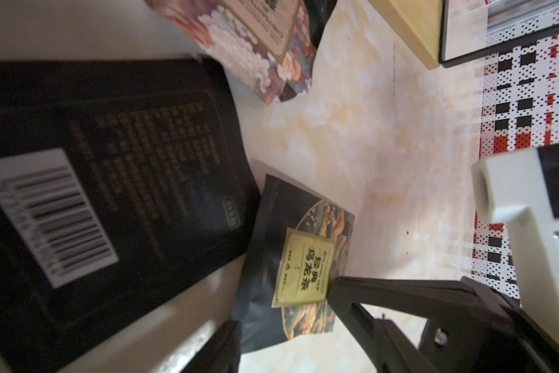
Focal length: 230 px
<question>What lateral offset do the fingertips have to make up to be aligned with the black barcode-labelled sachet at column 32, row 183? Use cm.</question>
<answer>Left: 7.5cm.</answer>
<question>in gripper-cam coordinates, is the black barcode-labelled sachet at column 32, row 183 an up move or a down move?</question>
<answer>Up.</answer>
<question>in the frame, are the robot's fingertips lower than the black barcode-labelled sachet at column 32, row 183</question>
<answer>Yes.</answer>
